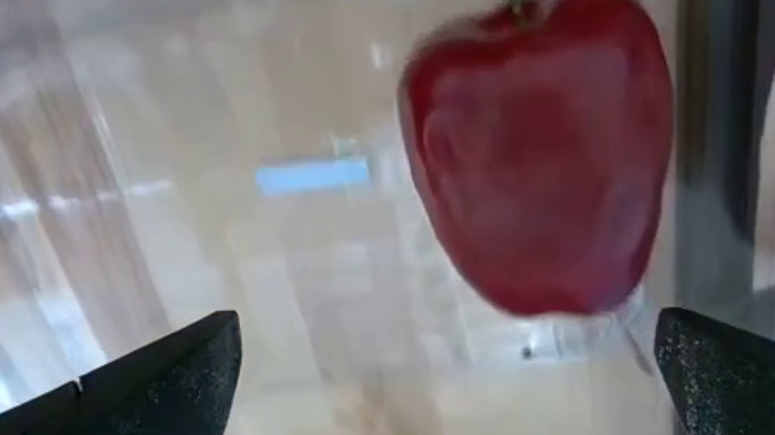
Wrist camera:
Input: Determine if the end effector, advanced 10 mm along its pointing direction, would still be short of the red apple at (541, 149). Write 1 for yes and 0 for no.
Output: 1
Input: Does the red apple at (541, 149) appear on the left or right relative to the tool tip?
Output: Should be right.
